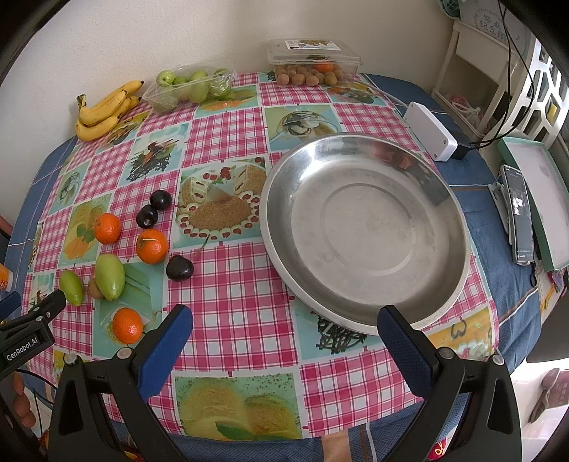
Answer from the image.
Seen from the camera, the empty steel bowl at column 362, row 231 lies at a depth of 219 mm.
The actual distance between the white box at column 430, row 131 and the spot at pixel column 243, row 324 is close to 377 mm.
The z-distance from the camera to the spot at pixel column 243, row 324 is 183 mm.
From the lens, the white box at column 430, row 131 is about 255 mm away.
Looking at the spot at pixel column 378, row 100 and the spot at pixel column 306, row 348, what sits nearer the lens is the spot at pixel column 306, row 348.
